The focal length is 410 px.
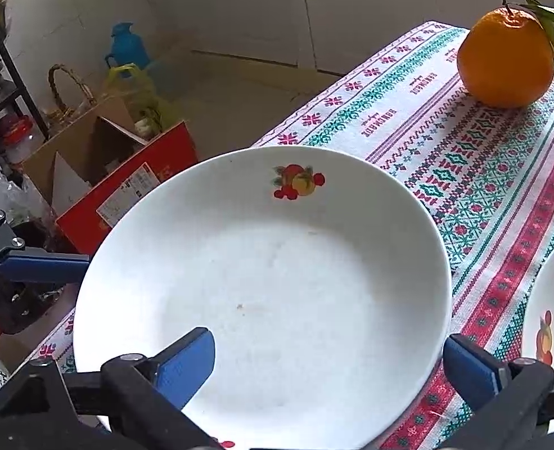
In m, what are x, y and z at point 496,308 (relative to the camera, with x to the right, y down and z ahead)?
(0.111, 0.042, 0.190)

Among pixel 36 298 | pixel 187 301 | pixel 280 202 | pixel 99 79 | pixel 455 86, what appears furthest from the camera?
pixel 99 79

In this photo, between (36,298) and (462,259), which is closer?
(462,259)

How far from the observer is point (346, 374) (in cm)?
17.2

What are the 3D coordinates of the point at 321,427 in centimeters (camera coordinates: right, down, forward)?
(1.5, 7.6, 14.5)

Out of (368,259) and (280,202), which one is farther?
(280,202)

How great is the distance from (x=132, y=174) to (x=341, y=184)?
600mm

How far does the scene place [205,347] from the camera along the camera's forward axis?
12.8 cm

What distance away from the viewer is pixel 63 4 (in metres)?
1.312

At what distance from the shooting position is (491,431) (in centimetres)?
5.9

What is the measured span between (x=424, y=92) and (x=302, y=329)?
0.769ft

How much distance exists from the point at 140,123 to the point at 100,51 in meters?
0.617

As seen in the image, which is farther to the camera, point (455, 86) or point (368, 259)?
point (455, 86)

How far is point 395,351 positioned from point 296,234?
0.099 m

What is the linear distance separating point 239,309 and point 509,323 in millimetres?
139

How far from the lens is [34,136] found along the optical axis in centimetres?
119.9

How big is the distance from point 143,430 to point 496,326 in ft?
0.587

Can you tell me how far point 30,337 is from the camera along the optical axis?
0.738 meters

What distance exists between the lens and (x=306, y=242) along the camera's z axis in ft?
0.767

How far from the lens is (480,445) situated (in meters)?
0.055

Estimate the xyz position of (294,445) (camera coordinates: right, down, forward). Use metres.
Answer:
(0.005, 0.079, 0.136)

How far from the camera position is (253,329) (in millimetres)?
205

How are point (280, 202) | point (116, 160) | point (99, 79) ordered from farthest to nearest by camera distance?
point (99, 79) > point (116, 160) > point (280, 202)
